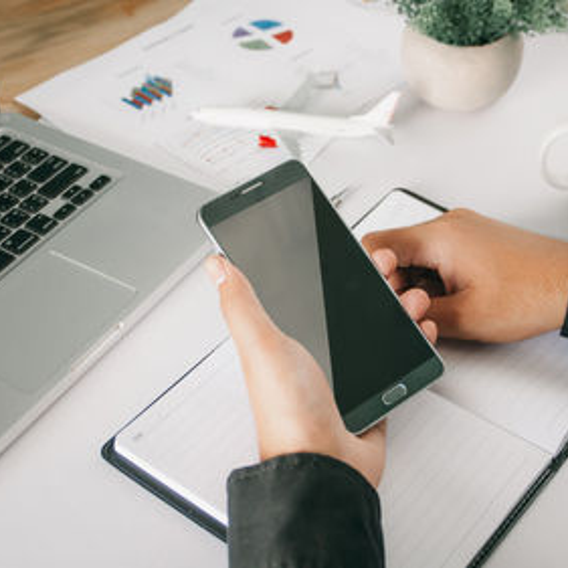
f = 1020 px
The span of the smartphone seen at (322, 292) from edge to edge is 6.2 cm.
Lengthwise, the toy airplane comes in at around 13.5 cm.
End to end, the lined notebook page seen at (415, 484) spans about 20.2 cm.
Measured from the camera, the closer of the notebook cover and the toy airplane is the notebook cover.
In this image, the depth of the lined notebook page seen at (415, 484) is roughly 51.3 cm.
